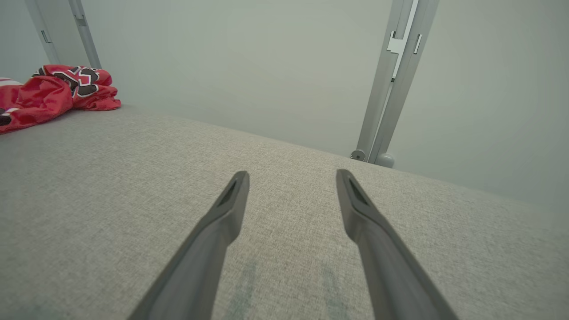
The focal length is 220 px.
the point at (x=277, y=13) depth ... 482 mm
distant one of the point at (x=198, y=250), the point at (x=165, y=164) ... the point at (x=165, y=164)
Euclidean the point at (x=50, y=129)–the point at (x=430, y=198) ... 485 mm
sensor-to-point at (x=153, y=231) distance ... 157 mm
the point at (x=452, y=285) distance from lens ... 135 mm
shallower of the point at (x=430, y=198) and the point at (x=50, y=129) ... the point at (x=430, y=198)
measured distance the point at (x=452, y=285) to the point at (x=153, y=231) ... 205 mm
